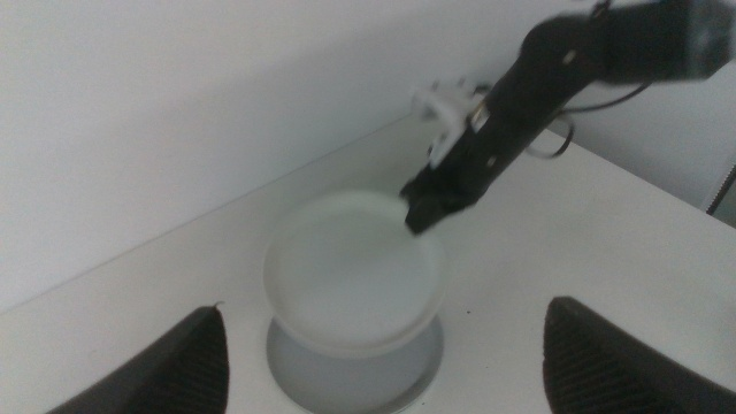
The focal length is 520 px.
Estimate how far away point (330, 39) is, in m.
0.70
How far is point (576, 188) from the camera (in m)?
0.74
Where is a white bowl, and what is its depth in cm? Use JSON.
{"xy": [350, 276], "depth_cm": 53.7}
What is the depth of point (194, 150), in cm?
65.0
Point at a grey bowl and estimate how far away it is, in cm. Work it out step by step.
Pixel: (344, 377)
Edge pixels: (271, 369), (440, 364)
Size in pixels = √((440 - 271)² + (369 - 364)²) = 169 px
Actual size ≈ 17.3 cm
Distance = focal length × actual size / size in pixels = 520 × 17.3 / 169 = 53.2 cm
